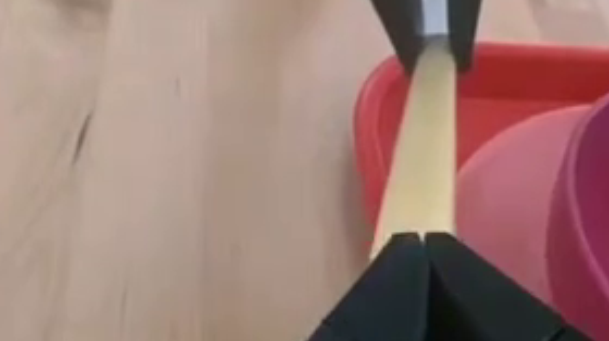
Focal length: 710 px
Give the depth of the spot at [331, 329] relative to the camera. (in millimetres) 74 mm
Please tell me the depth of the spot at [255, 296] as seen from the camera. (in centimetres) 26.5 cm
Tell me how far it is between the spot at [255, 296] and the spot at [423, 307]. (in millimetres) 188 mm
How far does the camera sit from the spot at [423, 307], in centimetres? 8.2 cm
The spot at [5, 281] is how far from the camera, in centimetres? 25.6 cm
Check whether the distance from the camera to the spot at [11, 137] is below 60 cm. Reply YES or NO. YES
